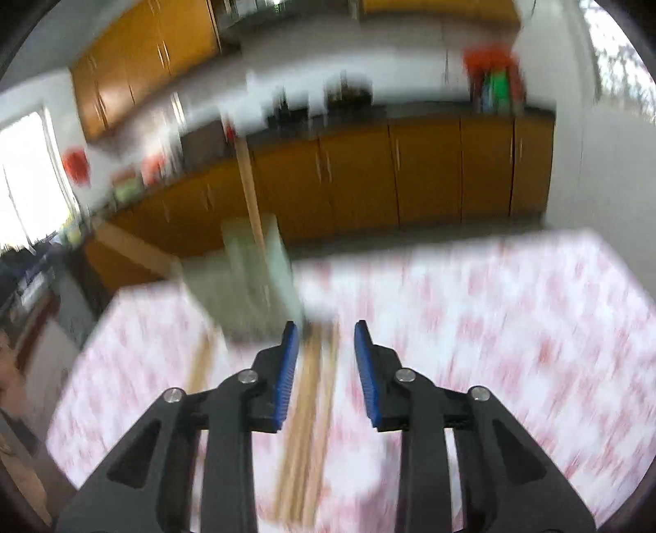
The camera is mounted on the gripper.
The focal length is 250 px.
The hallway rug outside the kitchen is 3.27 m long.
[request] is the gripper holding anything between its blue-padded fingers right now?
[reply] no, nothing gripped
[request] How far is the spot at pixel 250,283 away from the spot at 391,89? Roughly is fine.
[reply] approx. 72 inches
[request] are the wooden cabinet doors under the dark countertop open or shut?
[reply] The lower cabinet doors look shut.
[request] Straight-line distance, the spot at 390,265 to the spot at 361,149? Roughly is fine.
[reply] approx. 41 inches
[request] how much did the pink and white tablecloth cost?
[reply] The photo can't show what the tablecloth cost.
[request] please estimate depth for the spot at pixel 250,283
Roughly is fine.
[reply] approx. 10 inches
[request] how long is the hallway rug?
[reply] The hallway rug is 3.27 m long.
